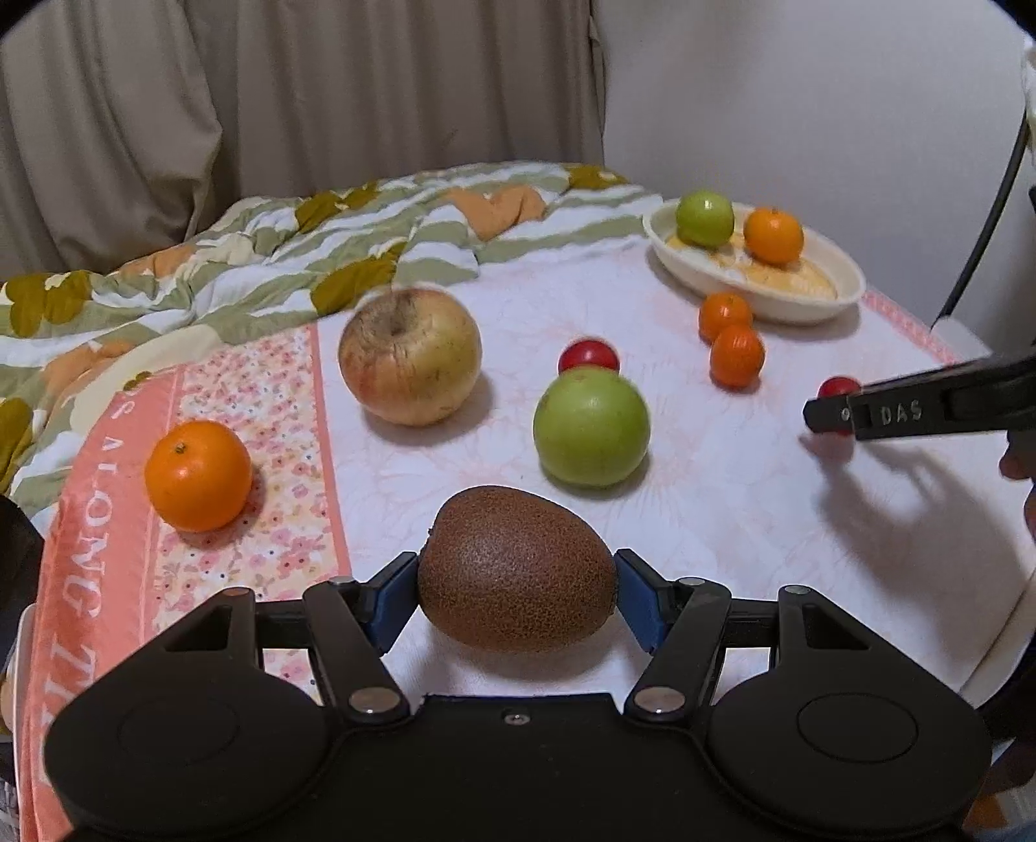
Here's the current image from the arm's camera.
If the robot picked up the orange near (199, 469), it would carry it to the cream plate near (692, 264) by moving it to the right in the frame.
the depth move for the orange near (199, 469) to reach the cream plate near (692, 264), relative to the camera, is farther
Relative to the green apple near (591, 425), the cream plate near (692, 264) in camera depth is farther.
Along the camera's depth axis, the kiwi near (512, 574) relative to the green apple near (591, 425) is closer.
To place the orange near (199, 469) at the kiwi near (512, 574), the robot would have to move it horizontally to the right in the image.
